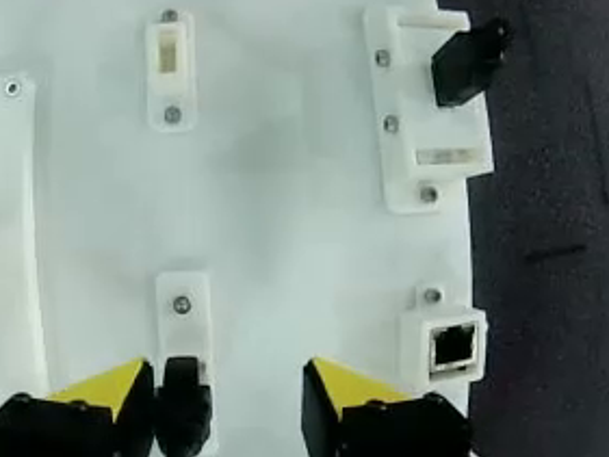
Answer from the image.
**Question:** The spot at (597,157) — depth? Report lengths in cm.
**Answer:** 17.3 cm.

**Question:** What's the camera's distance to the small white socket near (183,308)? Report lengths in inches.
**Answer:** 5.1 in.

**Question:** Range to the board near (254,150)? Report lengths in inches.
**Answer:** 5.3 in.

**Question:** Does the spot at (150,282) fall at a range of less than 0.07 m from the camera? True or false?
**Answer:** False.

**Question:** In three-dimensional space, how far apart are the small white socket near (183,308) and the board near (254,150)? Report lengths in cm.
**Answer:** 5.1 cm.

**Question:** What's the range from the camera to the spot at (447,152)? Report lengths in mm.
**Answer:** 126 mm.

